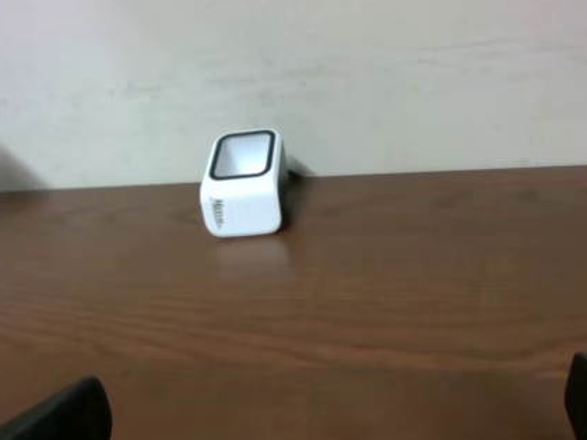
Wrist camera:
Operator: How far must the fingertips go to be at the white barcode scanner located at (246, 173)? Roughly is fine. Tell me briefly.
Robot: Roughly 43 cm.
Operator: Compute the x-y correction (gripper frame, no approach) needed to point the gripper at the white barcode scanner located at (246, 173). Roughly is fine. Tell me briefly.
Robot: Move 9 cm to the left and 7 cm down.
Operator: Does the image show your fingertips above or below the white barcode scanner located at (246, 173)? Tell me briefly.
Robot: The fingertips appear below the white barcode scanner located at (246, 173) in the image.
